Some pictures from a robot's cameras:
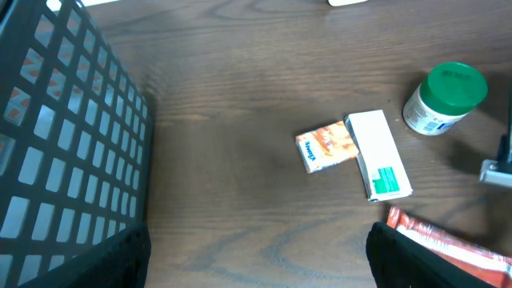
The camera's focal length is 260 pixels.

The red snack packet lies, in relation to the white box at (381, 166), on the right side of it in the image.
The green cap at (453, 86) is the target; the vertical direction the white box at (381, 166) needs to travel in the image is up.
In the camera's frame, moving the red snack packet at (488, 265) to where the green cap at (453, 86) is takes 33 millimetres left, 213 millimetres up and 9 millimetres forward.
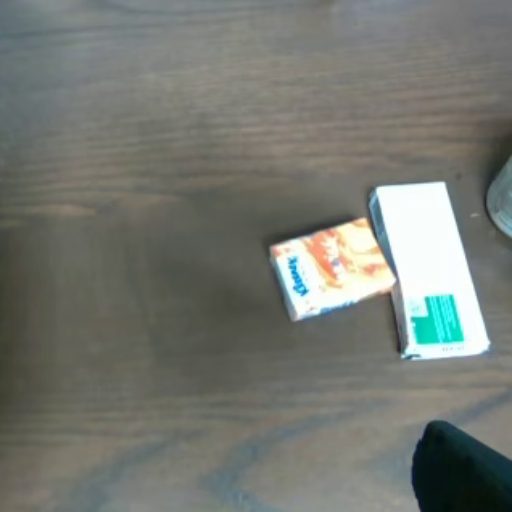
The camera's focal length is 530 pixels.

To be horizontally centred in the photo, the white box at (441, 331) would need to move left.
